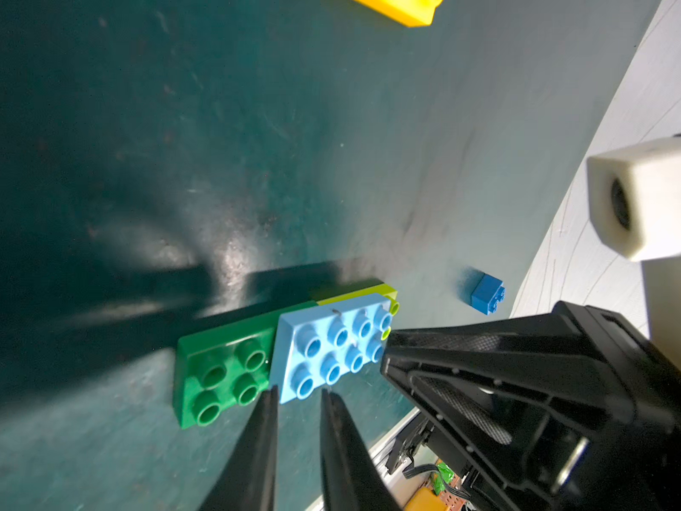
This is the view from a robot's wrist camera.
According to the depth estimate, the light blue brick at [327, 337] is 0.121 m from the camera.
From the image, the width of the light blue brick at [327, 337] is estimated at 0.034 m.
